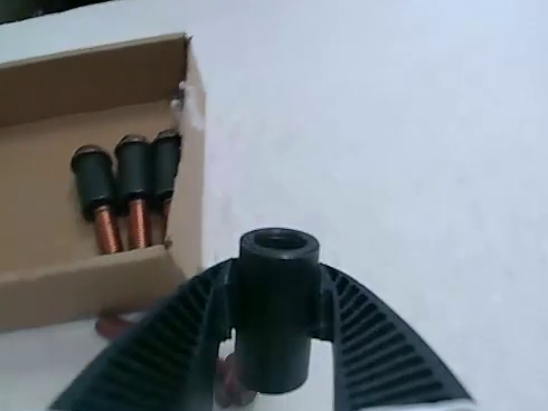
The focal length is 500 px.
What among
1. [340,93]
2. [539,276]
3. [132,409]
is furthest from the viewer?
[340,93]

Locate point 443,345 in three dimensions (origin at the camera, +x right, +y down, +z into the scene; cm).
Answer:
(5.9, 4.9, 17.5)

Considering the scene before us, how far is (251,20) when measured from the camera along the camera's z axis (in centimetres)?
33.3

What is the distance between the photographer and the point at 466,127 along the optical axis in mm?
234

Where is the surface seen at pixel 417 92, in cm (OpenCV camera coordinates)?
(7.4, -5.9, 25.6)

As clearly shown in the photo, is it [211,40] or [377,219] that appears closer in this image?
[377,219]

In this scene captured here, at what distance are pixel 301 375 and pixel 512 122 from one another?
16.7cm

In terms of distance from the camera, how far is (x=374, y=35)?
0.294m

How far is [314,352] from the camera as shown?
0.184 m

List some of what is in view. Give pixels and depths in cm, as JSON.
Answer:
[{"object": "black sleeve", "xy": [276, 313], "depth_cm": 11.8}]

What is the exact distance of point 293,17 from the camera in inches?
12.79

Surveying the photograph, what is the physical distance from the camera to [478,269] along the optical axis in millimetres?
189

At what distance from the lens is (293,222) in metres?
0.222

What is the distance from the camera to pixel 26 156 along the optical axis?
0.950 ft

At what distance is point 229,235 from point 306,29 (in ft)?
0.514

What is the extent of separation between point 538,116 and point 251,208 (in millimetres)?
139

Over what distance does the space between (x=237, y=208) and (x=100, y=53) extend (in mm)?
121

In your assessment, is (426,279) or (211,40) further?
(211,40)
